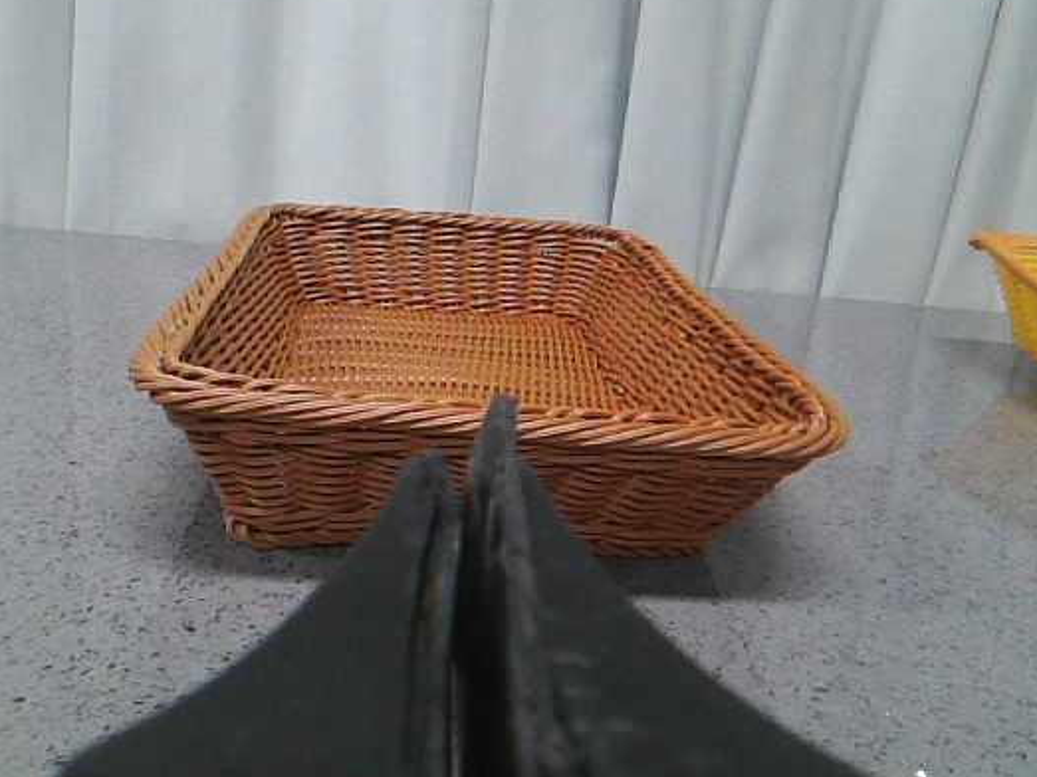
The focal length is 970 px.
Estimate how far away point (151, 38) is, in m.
0.74
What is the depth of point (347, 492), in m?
0.32
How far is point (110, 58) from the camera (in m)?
0.74
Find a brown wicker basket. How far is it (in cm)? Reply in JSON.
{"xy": [496, 371], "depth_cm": 51.2}
